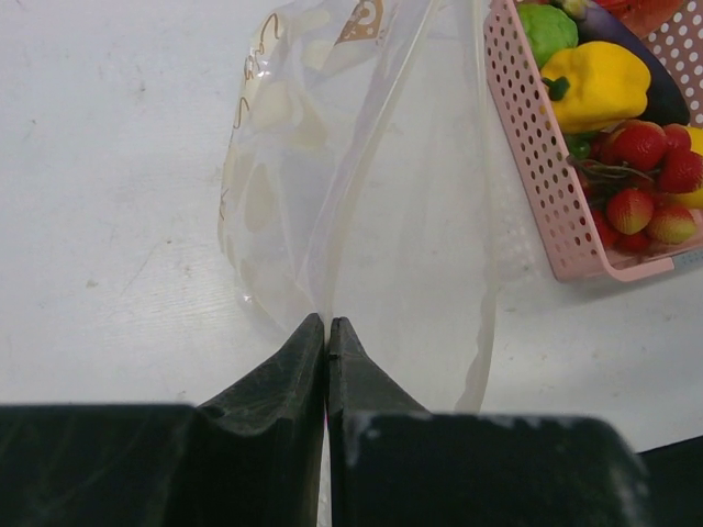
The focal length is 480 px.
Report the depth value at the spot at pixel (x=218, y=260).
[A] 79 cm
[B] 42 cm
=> [B] 42 cm
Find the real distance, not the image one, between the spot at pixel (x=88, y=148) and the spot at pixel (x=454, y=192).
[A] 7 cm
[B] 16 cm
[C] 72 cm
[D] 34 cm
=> [D] 34 cm
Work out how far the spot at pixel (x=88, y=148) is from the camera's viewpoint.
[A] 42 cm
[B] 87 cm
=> [A] 42 cm
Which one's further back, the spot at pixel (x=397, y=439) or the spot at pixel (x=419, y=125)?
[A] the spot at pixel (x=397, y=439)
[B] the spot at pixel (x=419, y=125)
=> [B] the spot at pixel (x=419, y=125)
